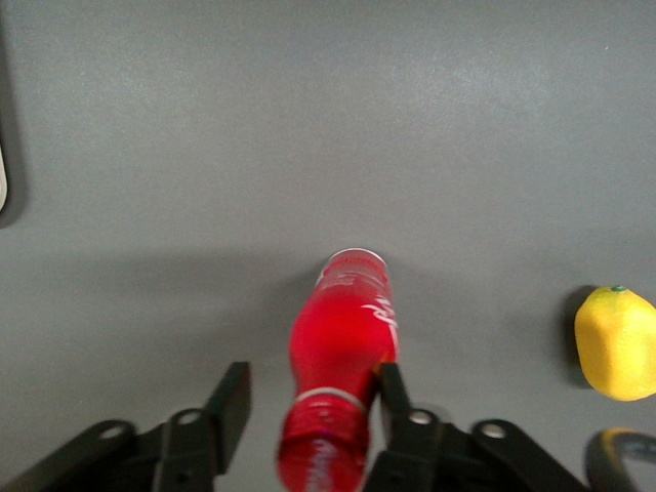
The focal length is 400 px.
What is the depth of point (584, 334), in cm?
28.1
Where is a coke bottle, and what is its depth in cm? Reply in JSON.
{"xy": [344, 360], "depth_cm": 14.3}
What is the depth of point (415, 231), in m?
0.293
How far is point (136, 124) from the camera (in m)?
0.281
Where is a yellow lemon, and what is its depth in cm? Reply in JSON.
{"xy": [615, 342], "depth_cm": 26.4}
